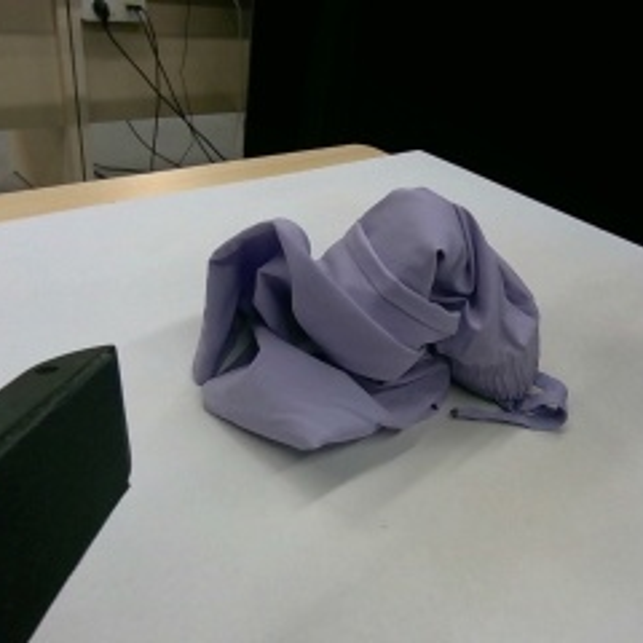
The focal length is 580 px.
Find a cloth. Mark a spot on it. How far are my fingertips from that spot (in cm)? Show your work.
Where the fingertips would meet: pixel (411, 360), depth ≈ 11.4 cm
Cloth: pixel (384, 322), depth ≈ 27.0 cm
Forward = object depth − fingertip depth = 27.0 − 11.4 = 15.6 cm
Right of the fingertips ≈ 0.1 cm
Down from the fingertips ≈ -0.7 cm
Distance = √(forward² + right² + down²) = √(15.6² + 0.1² + (-0.7)²) = 15.6 cm
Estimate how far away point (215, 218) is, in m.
0.483
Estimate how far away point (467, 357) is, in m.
0.298
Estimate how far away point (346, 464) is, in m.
0.283
